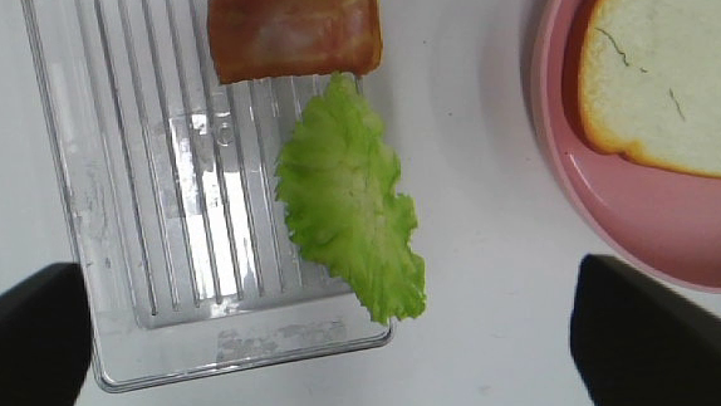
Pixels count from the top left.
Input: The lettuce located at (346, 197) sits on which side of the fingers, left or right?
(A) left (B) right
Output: (B)
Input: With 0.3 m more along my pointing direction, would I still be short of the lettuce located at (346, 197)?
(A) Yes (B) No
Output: (B)
